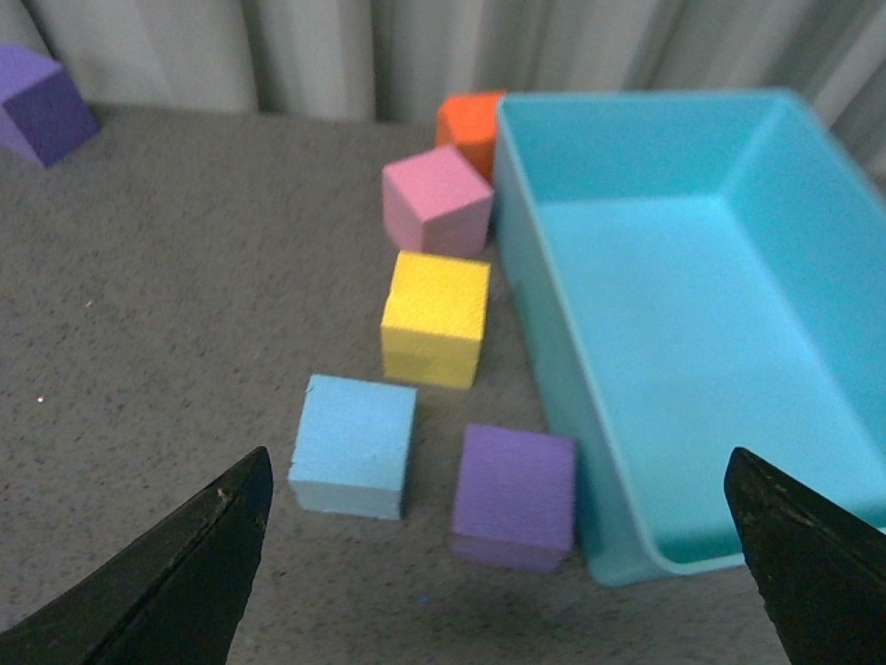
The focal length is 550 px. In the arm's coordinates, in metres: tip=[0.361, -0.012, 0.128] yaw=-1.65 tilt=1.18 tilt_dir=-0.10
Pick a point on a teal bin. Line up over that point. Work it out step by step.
Teal bin: pixel (694, 238)
Spot straight below the gripper: (432, 653)
Gap right in the image ~ 0.213 m
Gap up in the image ~ 0.308 m
Image right, in the arm's axes = (cos(yaw), sin(yaw)) = (cos(-1.65), sin(-1.65)) = (-0.079, -0.997)
Image up, in the arm's axes = (-sin(yaw), cos(yaw)) = (0.997, -0.079)
Move = gap right * image right + gap up * image up = 0.213 * (-0.079, -0.997) + 0.308 * (0.997, -0.079) = (0.290, -0.237) m
New position = tip + move = (0.361, -0.012) + (0.290, -0.237) = (0.651, -0.249) m
Length of the move = sqrt(0.290**2 + (-0.237)**2) = 0.375 m
Already lined up (within 0.02 m)? 0.375 >= 0.02, so no
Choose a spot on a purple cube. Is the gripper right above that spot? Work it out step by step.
Purple cube: pixel (515, 495)
Spot straight below the gripper: (432, 653)
Gap right in the image ~ 0.037 m
Gap up in the image ~ 0.062 m
Image right, in the arm's axes = (cos(yaw), sin(yaw)) = (cos(-1.65), sin(-1.65)) = (-0.079, -0.997)
Image up, in the arm's axes = (-sin(yaw), cos(yaw)) = (0.997, -0.079)
Move = gap right * image right + gap up * image up = 0.037 * (-0.079, -0.997) + 0.062 * (0.997, -0.079) = (0.059, -0.042) m
New position = tip + move = (0.361, -0.012) + (0.059, -0.042) = (0.420, -0.054) m
Length of the move = sqrt(0.059**2 + (-0.042)**2) = 0.072 m
Lined up (within 0.02 m)? 0.072 >= 0.02, so no
